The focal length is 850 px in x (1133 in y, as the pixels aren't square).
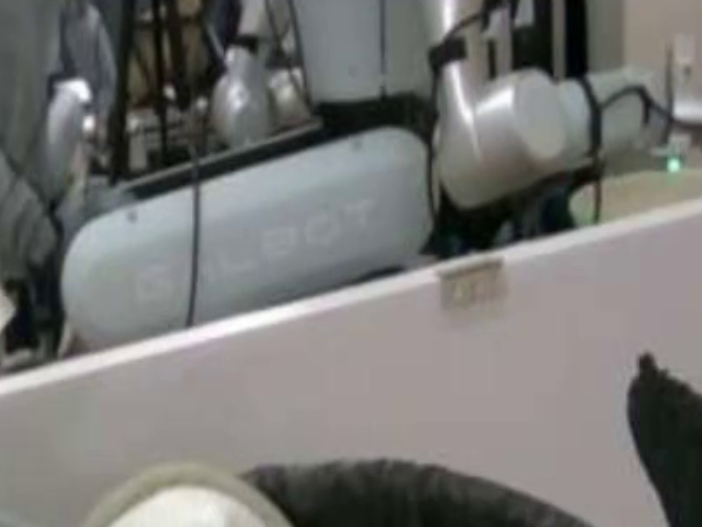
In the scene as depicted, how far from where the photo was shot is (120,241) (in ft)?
3.383

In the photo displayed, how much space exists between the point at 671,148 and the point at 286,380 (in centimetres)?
79.5

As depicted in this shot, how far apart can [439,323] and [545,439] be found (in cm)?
10.7

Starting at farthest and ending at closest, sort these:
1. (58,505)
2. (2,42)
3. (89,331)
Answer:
(2,42) → (89,331) → (58,505)

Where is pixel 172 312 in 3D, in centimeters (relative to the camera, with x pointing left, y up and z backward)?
(22.1, -4.6, -103.2)

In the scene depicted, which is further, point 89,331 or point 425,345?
point 89,331

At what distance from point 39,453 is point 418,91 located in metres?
0.756

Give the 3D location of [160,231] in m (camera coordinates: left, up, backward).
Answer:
(0.237, 0.030, -1.038)

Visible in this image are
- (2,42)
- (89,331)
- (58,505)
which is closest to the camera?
(58,505)

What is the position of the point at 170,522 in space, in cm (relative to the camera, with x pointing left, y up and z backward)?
(6.1, -6.6, -27.8)

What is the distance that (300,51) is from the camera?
3.781 feet

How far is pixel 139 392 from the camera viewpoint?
0.530 m

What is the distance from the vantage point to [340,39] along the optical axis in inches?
43.70

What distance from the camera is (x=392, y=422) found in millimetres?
583

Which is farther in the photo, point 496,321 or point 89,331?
point 89,331

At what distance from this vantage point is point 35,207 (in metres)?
2.031

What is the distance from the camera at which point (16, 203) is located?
1.995 metres

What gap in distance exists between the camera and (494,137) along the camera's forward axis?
904 millimetres

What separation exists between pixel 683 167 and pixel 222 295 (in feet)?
2.042

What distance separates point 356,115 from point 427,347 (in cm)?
59.9

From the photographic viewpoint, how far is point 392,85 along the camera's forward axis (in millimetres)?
1149

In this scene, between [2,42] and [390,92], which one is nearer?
[390,92]

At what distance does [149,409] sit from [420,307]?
18.6cm
